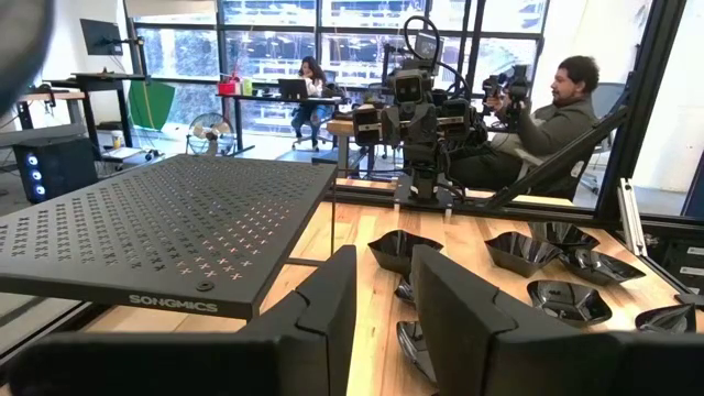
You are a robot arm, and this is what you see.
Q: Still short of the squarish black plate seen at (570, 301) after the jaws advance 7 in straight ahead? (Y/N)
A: Y.
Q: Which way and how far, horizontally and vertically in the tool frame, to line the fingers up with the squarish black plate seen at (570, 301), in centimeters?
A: Right 25.5 cm; down 21.0 cm.
